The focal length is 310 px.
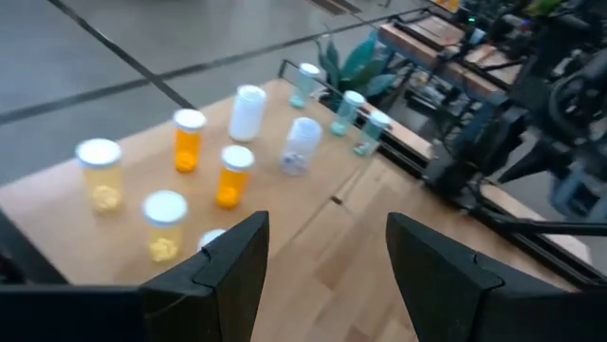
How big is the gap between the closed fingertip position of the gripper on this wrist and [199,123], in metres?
0.206

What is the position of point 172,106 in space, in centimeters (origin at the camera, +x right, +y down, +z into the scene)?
(-82.9, -41.5, 190.4)

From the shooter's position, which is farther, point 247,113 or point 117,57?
point 117,57

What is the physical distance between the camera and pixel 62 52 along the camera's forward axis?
6.274 ft

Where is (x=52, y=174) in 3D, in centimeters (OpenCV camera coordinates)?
(-21.5, 0.1, 25.8)

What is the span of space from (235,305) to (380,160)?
2.211 feet

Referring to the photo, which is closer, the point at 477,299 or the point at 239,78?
the point at 477,299

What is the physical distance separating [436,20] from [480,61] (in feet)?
1.964

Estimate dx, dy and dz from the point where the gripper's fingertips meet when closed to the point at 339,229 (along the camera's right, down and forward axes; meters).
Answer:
(0.047, 0.075, 0.411)

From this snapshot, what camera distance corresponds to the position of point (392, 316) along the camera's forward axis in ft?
1.439

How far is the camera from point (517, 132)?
586 mm

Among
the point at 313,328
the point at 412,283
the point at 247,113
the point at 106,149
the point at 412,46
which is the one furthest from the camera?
the point at 412,46

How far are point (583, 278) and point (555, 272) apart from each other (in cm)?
5.0

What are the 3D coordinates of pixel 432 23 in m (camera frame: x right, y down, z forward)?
(0.825, -0.979, 1.988)

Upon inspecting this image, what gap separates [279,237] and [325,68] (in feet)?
1.328

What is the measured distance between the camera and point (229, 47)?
2.702m

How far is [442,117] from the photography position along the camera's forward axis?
247.3 cm

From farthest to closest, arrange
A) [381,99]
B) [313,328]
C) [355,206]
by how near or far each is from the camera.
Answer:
[381,99]
[355,206]
[313,328]

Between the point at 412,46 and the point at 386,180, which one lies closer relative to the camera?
the point at 386,180

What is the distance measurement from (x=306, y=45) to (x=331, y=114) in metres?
3.091

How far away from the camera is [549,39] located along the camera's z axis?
495mm

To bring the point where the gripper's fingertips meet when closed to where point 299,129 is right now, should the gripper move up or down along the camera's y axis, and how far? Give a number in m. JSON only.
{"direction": "up", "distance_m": 0.069}

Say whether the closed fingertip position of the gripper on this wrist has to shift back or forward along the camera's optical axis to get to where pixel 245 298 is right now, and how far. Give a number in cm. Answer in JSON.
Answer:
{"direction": "back", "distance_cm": 3.5}

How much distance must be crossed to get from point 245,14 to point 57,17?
5.590 ft

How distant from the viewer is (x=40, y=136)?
144.5 centimetres

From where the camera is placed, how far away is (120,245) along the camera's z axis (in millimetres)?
236

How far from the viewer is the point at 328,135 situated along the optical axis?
0.437 meters
